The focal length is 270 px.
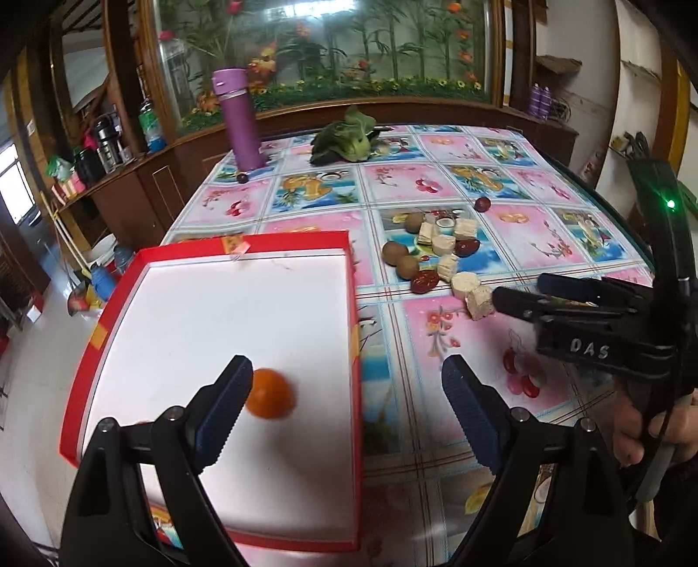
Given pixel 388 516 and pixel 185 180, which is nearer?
pixel 388 516

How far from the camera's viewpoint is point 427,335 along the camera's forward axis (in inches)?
8.18

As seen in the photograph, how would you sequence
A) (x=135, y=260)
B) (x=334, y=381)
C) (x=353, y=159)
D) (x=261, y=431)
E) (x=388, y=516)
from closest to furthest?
(x=388, y=516)
(x=261, y=431)
(x=334, y=381)
(x=135, y=260)
(x=353, y=159)

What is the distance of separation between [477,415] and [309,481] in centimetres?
12.0

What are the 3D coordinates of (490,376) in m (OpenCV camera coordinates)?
(0.110, 0.068, 0.176)

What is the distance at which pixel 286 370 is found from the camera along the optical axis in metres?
0.190

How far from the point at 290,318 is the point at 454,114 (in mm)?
1422

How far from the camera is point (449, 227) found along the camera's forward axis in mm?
301

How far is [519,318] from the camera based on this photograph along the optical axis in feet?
0.476

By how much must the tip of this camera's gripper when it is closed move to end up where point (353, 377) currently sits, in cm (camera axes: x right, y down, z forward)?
(0.5, 2.6, 4.5)

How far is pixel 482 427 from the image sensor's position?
2.72 inches

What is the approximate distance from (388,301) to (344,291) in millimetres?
41

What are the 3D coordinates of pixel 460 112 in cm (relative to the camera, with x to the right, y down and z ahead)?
(60.2, -91.9, 109.6)

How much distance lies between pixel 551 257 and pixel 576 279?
0.406 ft

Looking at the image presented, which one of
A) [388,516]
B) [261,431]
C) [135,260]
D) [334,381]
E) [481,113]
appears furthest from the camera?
[481,113]

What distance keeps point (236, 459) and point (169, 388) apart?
85 mm

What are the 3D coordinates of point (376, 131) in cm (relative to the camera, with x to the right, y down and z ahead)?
(5.8, -29.9, 44.8)

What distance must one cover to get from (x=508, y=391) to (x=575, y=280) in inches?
4.11

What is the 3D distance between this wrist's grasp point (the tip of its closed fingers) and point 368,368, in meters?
0.070

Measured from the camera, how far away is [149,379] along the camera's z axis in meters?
0.179

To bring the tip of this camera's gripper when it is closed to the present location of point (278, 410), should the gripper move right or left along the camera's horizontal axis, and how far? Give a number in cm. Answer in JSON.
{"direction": "left", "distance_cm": 4.1}

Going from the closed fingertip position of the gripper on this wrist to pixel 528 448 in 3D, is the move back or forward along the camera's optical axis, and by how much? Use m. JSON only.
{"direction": "back", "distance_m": 0.079}

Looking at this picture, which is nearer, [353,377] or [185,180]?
[353,377]

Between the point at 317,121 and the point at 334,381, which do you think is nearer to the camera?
the point at 334,381

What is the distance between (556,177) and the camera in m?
0.413

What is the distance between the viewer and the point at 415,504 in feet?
0.399

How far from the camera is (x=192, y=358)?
7.69 inches
